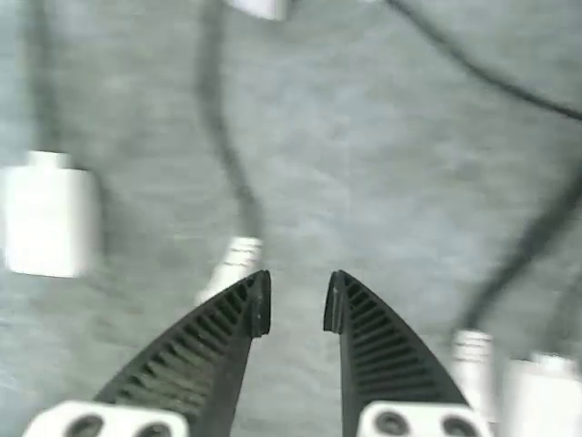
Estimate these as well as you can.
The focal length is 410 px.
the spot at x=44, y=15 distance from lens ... 19 cm.
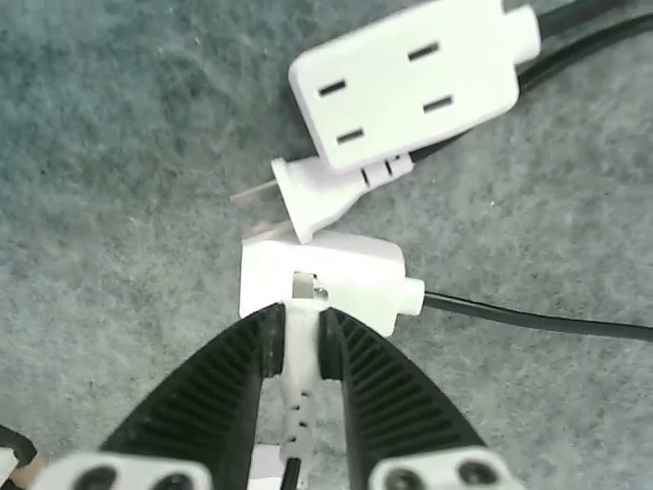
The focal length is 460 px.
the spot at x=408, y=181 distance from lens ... 13 cm.
